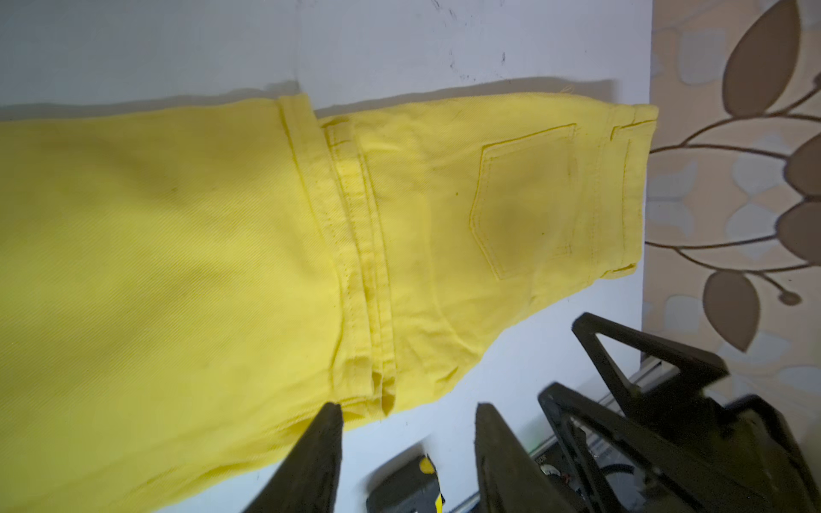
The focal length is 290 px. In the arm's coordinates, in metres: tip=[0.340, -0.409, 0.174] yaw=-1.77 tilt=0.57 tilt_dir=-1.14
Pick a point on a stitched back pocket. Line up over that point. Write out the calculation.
Stitched back pocket: at (526, 204)
Spot straight below the gripper: (327, 311)
Gap right in the picture ≈ 0.188 m
Gap up in the picture ≈ 0.071 m
Picture right, in the arm's axes = (cos(yaw), sin(yaw)) = (cos(-1.77), sin(-1.77)) = (-0.198, -0.980)
Picture up, in the arm's axes = (-sin(yaw), cos(yaw)) = (0.980, -0.198)
Move = gap right × picture right + gap up × picture up = 0.188 × (-0.198, -0.980) + 0.071 × (0.980, -0.198) = (0.032, -0.198) m
New position = tip + move = (0.340, -0.409) + (0.032, -0.198) = (0.372, -0.607) m
Length of the move = √(0.032² + (-0.198)²) = 0.201 m
Lined up before the move (within 0.02 m)? 0.201 ≥ 0.02, so no
